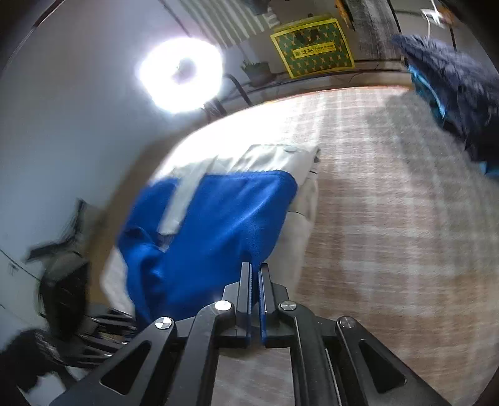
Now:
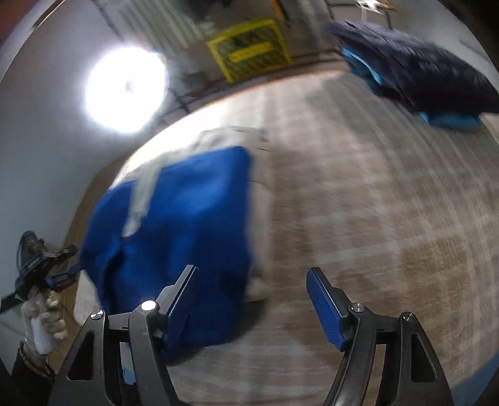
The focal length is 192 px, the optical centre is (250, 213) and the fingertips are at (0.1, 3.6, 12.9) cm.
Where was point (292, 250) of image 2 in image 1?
[317, 289]
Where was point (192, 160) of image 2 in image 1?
[235, 176]
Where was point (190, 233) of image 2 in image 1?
[223, 251]
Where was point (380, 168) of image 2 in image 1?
[425, 220]
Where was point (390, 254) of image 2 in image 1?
[404, 318]
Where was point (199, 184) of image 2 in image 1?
[239, 205]
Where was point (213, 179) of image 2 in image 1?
[254, 203]
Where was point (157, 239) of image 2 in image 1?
[191, 247]
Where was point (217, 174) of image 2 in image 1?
[258, 199]
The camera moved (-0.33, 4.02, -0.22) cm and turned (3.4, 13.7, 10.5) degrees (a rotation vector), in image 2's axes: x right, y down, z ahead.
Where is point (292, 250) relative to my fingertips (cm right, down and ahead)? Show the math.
Same point in image 1: (317, 289)
Lens distortion: too large to triangulate
Depth by eye ≈ 18.5 cm
Right of the camera ≈ 4.2 cm
Down from the camera ≈ 3.7 cm
From the fingertips = (right, down, depth) - fingertips = (4.2, 3.7, 18.5) - (0.1, 3.6, 12.9) = (4.1, 0.1, 5.6) cm
If I closed now, would that point be between the fingertips? no
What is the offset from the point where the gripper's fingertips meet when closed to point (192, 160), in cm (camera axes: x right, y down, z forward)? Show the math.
Same point in image 1: (235, 176)
Lens distortion: too large to triangulate
Depth by eye ≈ 20.6 cm
Right of the camera ≈ -6.5 cm
Down from the camera ≈ -6.0 cm
From the fingertips = (right, down, depth) - fingertips = (-6.5, -6.0, 20.6) - (0.1, 3.6, 12.9) = (-6.6, -9.6, 7.7) cm
If I closed now, would that point be between the fingertips? no
